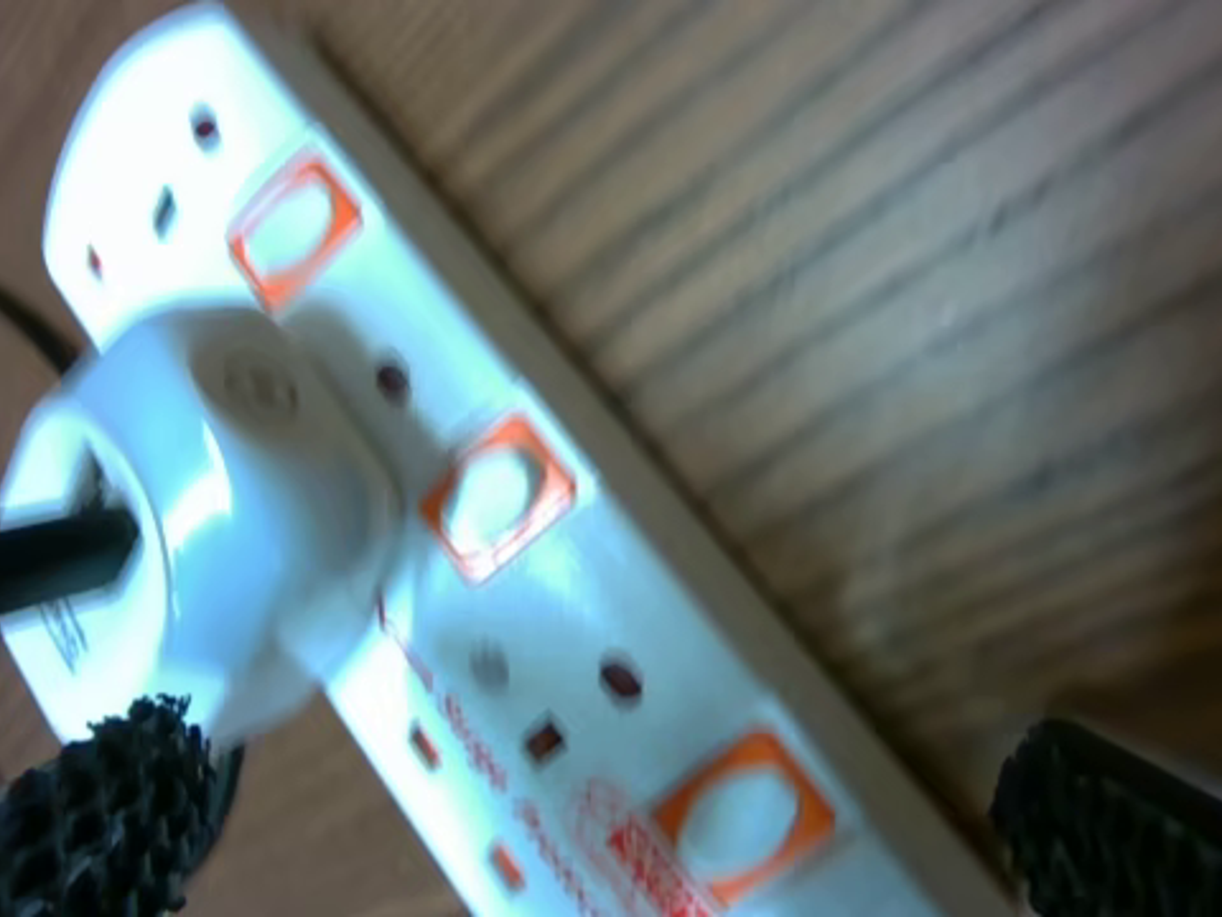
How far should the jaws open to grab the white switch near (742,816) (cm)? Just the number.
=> 1.1
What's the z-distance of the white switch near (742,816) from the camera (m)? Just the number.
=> 0.107
